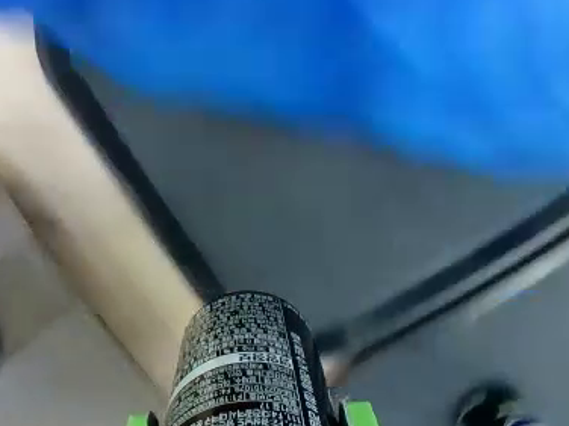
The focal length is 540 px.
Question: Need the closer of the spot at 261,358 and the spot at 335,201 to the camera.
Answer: the spot at 261,358

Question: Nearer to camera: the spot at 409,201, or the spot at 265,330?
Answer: the spot at 265,330

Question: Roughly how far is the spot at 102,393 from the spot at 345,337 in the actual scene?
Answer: 15.0 cm

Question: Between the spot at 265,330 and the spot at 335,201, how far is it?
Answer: 14.5 cm

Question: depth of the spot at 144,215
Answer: 27.8 cm

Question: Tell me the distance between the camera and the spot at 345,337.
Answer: 30.7 cm

